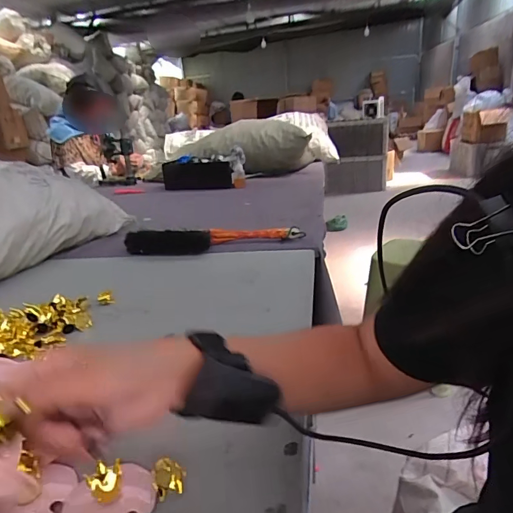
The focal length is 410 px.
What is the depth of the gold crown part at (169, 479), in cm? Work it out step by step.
Edge pixels: (162, 457), (162, 501)
Actual size ≈ 4.0 cm
Apparent size = 501 - 457 = 44 px
Distance from the camera = focal length × actual size / apparent size = 410 × 4.0 / 44 = 37.3 cm
